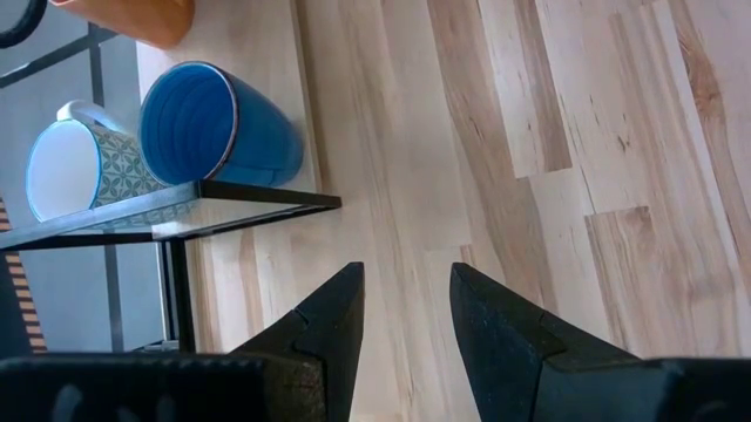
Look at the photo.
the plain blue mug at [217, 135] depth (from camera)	0.306 meters
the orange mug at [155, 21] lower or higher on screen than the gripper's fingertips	Higher
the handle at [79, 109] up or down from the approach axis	Up
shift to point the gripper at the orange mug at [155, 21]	Left 0.223 meters, up 0.106 meters
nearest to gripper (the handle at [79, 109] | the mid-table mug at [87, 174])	The mid-table mug
